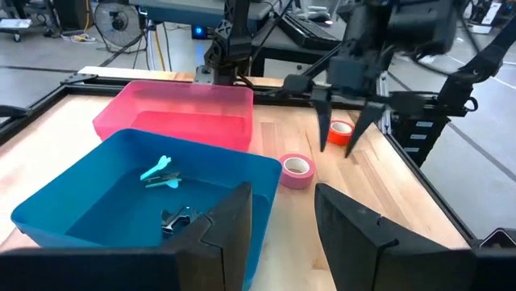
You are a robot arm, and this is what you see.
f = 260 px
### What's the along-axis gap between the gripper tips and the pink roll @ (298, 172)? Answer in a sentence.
Projected onto the approach axis, the distance from the fingertips to the pink roll @ (298, 172) comes to 31.4 centimeters.

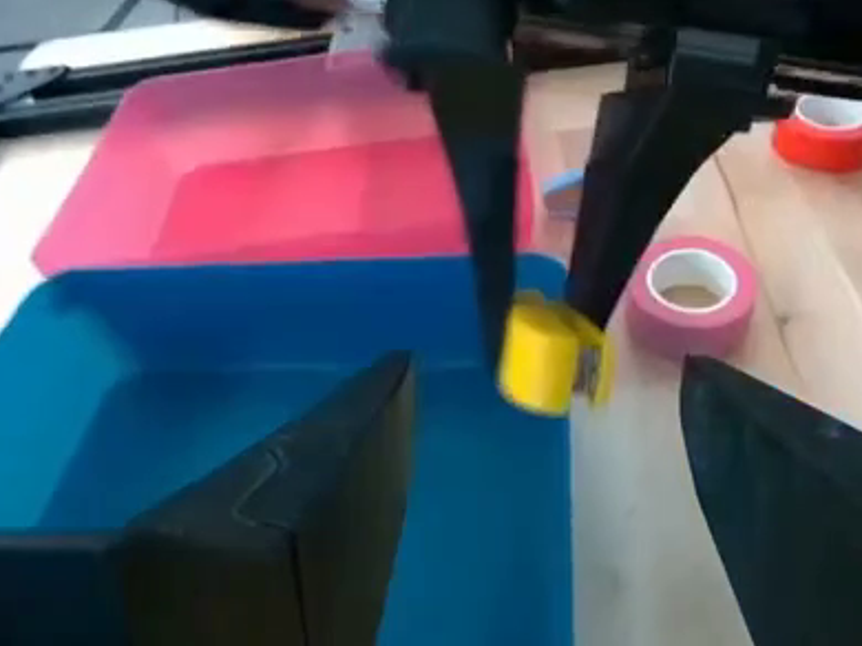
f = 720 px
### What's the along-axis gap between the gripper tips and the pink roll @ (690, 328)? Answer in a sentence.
Projected onto the approach axis, the distance from the fingertips to the pink roll @ (690, 328) comes to 20.6 centimeters.

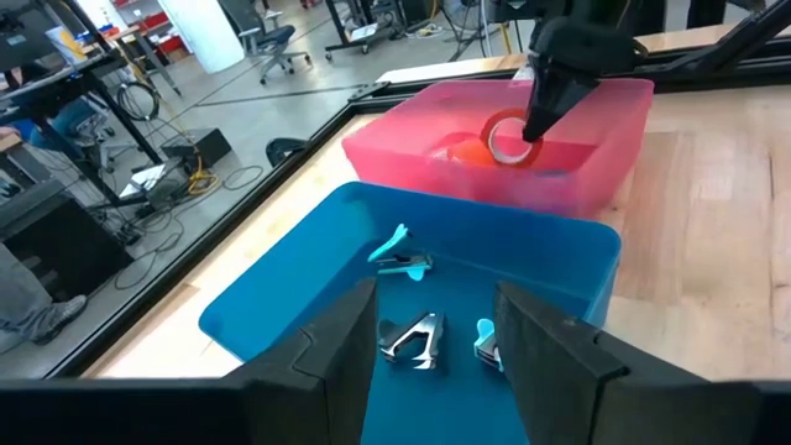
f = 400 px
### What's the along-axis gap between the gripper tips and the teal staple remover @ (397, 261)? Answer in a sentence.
Projected onto the approach axis, the distance from the fingertips to the teal staple remover @ (397, 261) comes to 24.1 centimeters.

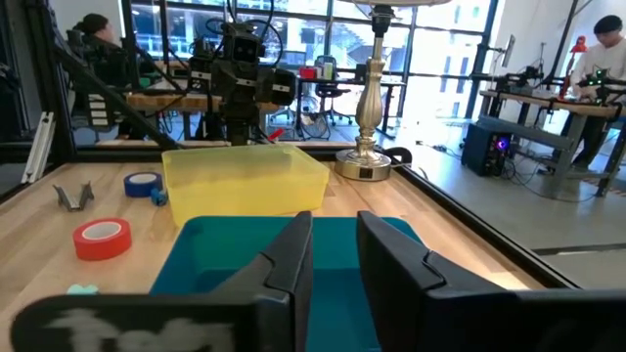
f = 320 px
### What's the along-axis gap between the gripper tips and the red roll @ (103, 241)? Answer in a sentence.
Projected onto the approach axis, the distance from the fingertips to the red roll @ (103, 241) comes to 22.9 centimeters.

